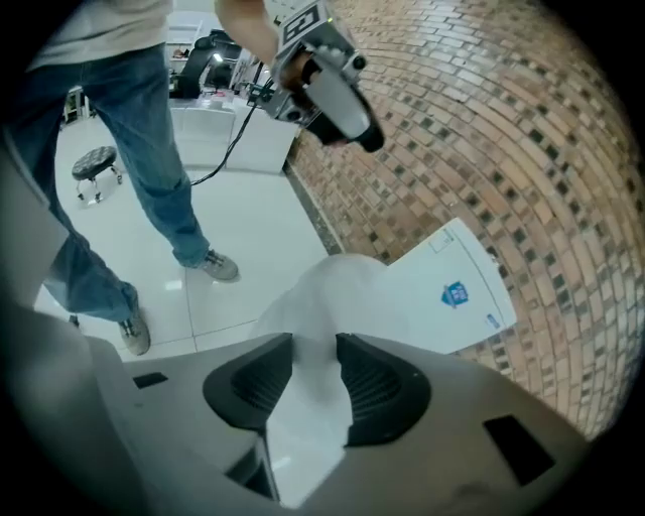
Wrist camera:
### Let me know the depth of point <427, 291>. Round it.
Roughly 0.38 meters

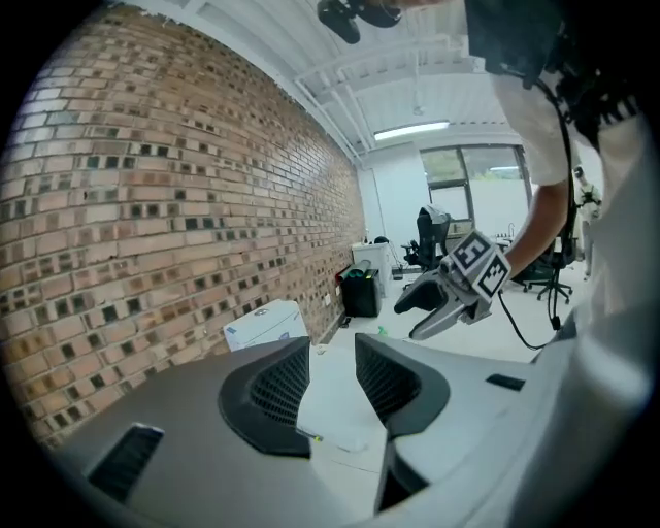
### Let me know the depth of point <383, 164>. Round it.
Roughly 2.95 meters

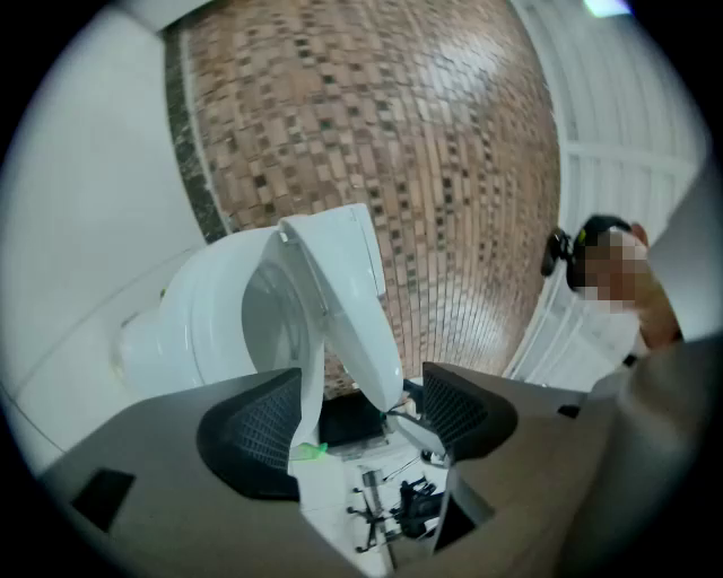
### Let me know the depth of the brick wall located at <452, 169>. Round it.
Roughly 0.66 meters

